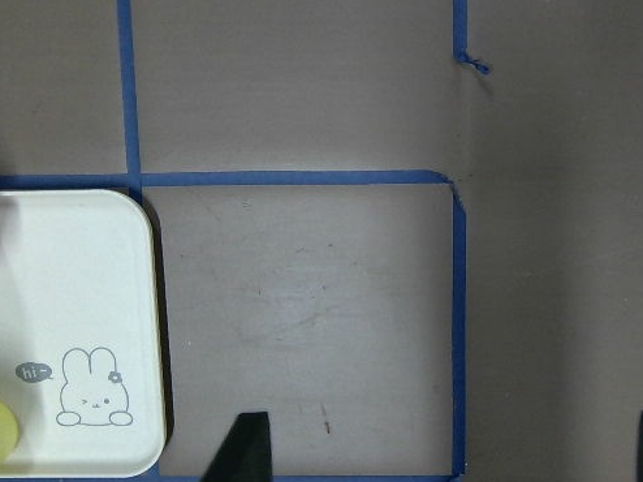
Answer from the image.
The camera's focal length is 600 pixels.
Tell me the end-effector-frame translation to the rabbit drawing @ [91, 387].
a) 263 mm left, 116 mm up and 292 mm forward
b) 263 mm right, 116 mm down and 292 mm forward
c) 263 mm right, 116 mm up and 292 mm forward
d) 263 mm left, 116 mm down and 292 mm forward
d
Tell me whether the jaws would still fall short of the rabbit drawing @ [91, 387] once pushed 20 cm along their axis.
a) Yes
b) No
a
